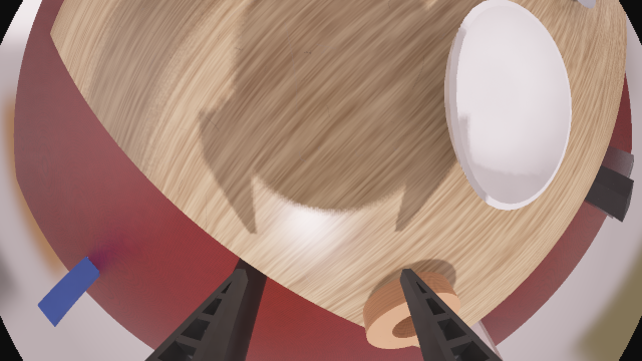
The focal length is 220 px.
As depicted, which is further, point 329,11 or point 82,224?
point 82,224

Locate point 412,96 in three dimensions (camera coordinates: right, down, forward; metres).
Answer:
(0.040, -0.036, 0.083)

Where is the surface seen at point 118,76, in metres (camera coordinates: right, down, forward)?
(-0.116, -0.059, 0.075)

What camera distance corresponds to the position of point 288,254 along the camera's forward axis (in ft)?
0.359

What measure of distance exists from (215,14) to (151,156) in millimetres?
79

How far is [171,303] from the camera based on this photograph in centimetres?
146.6

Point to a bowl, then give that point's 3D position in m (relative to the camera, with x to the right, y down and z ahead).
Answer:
(507, 103), at (0.096, -0.040, 0.078)

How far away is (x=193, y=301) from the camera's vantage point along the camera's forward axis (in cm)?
142.1

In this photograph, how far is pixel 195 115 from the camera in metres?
0.085

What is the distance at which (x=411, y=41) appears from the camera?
0.075m

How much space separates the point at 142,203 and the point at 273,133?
5.162 feet

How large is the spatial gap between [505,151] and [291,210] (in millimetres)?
116

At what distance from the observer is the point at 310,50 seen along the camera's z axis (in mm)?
77

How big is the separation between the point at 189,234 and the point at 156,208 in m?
0.284

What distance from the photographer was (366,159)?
0.093 m

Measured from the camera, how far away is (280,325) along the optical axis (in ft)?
4.840

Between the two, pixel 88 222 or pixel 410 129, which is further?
pixel 88 222

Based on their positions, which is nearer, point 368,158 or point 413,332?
point 368,158
